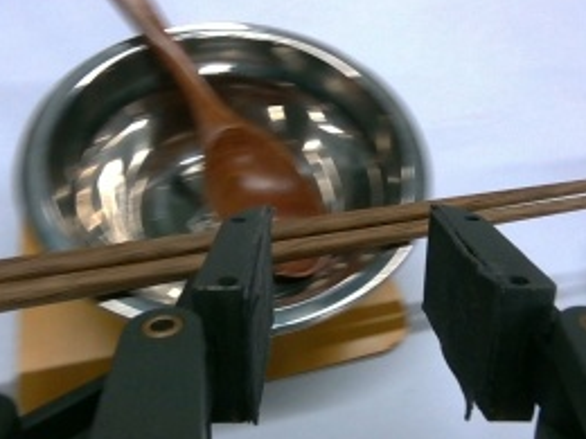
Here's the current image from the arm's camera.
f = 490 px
the brown wooden spoon at pixel 172,64 camera distance ... 19 centimetres
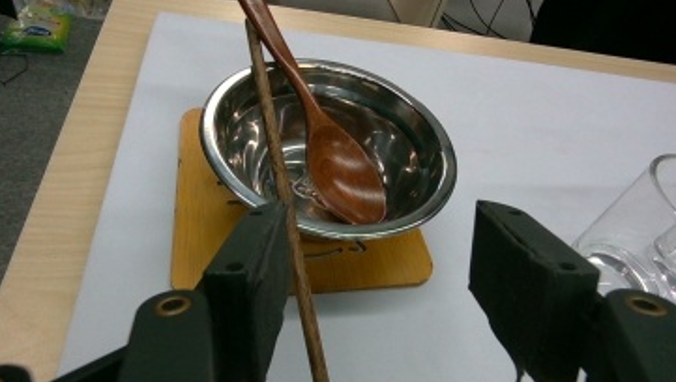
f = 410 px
the spot at pixel 525,29 camera distance ... 222 centimetres
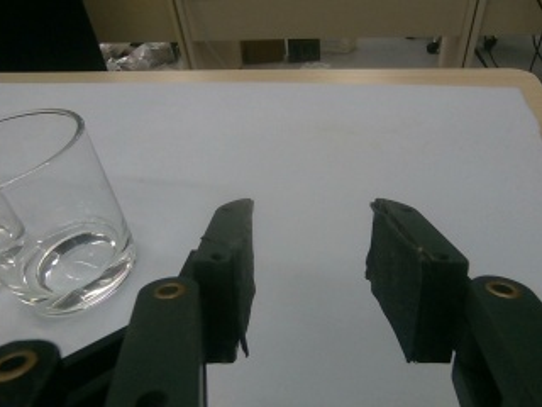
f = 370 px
the white mat at pixel 327,144 camera distance ... 29 centimetres
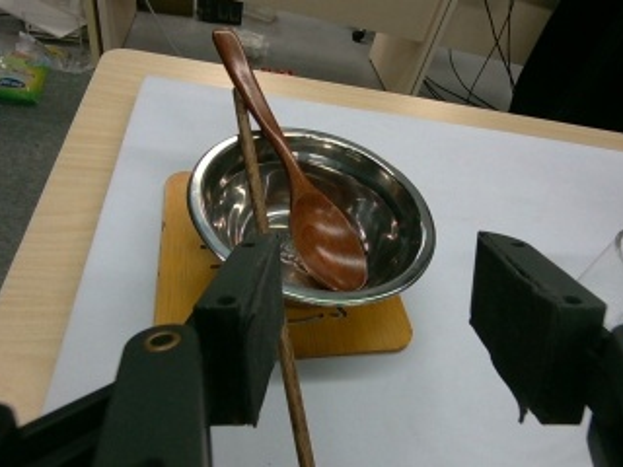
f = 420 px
the bowl at pixel 390,209 camera distance ... 27 centimetres
